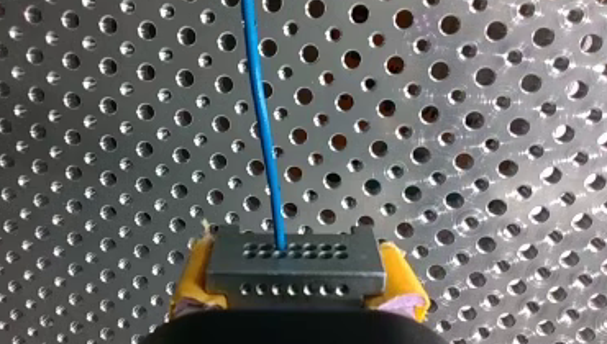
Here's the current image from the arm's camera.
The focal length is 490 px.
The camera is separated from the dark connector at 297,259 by 0.108 meters.
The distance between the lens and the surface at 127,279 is 0.284 meters.
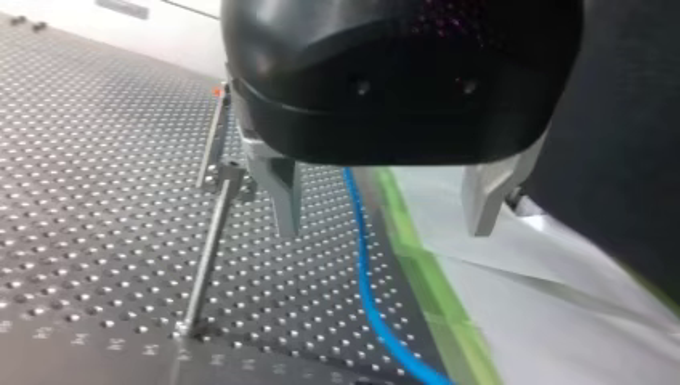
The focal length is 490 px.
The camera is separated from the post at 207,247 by 0.294 meters.
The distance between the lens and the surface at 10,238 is 0.338 meters.
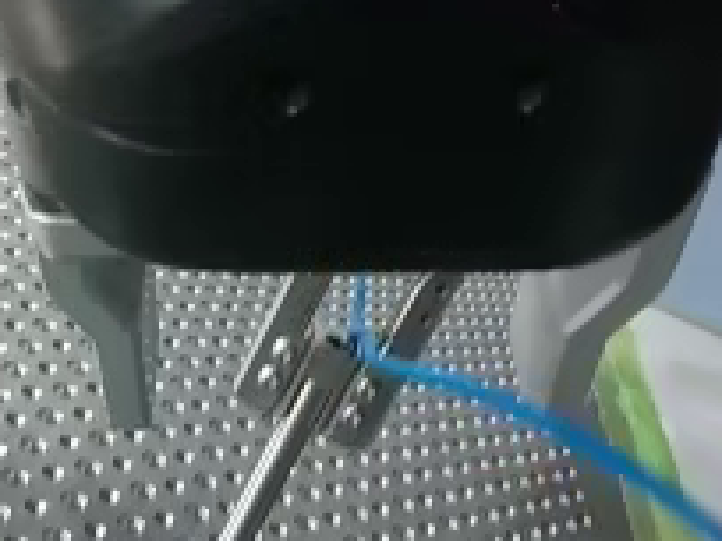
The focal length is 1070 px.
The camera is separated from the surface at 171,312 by 0.482 meters.
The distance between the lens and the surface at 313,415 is 0.228 meters.
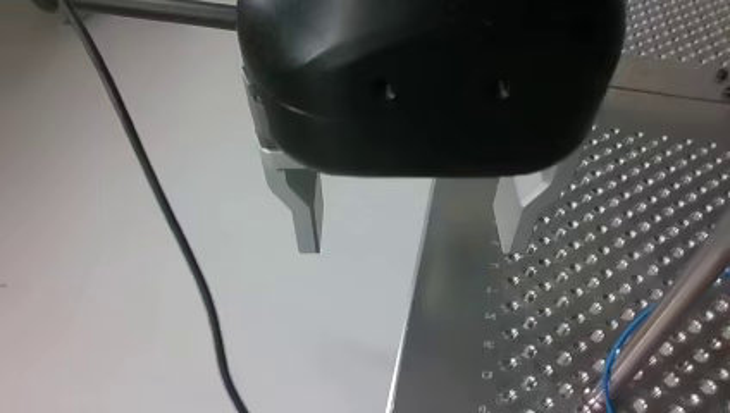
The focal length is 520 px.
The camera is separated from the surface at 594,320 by 0.325 meters.
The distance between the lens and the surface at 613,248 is 0.365 meters.
